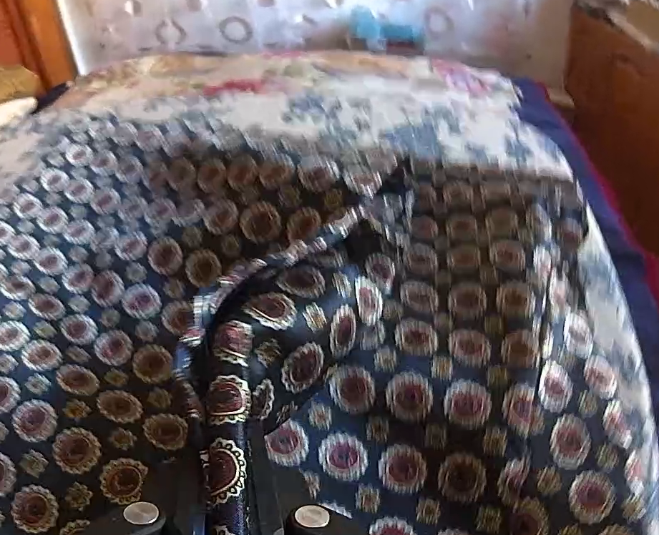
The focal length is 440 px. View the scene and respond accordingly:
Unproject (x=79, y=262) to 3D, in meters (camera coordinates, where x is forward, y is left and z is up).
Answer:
(0.175, 0.111, 0.004)

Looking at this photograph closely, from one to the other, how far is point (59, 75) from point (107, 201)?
2175mm

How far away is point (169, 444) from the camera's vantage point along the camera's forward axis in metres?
0.12

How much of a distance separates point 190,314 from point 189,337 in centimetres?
1.3

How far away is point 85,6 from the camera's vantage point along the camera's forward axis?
5.482 feet

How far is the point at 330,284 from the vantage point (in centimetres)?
15.6

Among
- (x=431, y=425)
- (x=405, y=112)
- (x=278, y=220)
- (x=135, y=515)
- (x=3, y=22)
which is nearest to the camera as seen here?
(x=135, y=515)

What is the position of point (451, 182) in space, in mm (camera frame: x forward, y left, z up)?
(216, -63, 43)

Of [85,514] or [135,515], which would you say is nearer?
[135,515]

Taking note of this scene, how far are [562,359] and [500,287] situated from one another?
3.7 centimetres

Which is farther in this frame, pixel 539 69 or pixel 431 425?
pixel 539 69

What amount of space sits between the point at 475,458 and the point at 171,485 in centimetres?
8.7

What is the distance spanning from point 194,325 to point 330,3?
6.372ft

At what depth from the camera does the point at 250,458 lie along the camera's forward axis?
8.9cm

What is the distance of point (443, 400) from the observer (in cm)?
13.2

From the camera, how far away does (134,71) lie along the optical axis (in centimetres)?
119.8

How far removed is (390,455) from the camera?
122mm

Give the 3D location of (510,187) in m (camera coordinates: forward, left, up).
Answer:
(0.211, -0.095, 0.042)

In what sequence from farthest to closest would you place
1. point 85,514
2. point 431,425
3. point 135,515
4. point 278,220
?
point 278,220 → point 431,425 → point 85,514 → point 135,515

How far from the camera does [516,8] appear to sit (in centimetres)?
156.1

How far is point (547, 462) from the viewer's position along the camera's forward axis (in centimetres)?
11.4

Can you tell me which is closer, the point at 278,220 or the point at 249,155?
the point at 278,220

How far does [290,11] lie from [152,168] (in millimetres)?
1851
